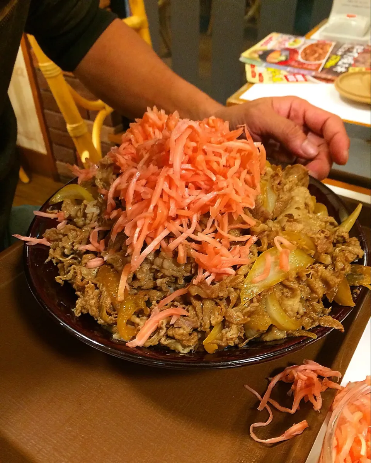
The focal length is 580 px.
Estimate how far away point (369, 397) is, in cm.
44.9
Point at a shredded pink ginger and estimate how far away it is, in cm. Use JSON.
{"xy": [184, 190], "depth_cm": 46.2}
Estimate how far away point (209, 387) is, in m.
0.465
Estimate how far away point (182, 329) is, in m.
0.438
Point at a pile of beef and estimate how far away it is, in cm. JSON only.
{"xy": [203, 294], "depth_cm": 44.7}
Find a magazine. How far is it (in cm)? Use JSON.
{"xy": [289, 53], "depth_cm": 93.6}
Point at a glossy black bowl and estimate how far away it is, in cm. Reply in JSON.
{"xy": [162, 355], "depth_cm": 42.9}
